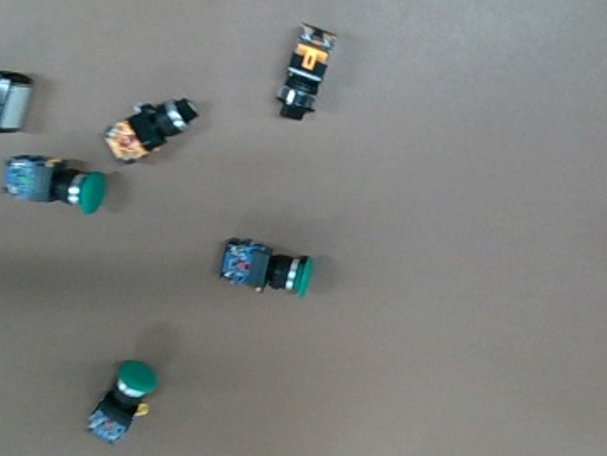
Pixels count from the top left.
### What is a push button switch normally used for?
It is pressed to start, stop or control a machine or electrical circuit.

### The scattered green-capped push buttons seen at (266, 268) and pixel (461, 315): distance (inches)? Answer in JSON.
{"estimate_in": 7.4}

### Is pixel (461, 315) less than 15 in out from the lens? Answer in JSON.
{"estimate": false}

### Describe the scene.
Several push-button style electrical parts lie scattered on a plain greyish-brown surface. Three have round green caps, while two others have black ends and orange parts. A silvery object is partly cut off at the left edge, and the right side is empty.

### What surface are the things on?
A plain grey-brown surface

